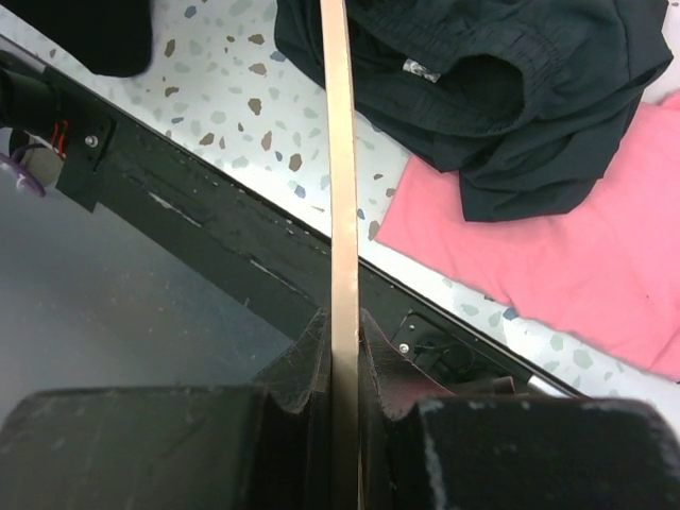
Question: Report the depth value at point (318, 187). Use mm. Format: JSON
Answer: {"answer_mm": 443}

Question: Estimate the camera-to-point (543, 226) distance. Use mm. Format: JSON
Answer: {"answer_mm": 376}

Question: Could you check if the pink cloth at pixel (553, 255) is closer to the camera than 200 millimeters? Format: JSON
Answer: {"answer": false}

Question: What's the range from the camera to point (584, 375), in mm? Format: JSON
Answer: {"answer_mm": 391}

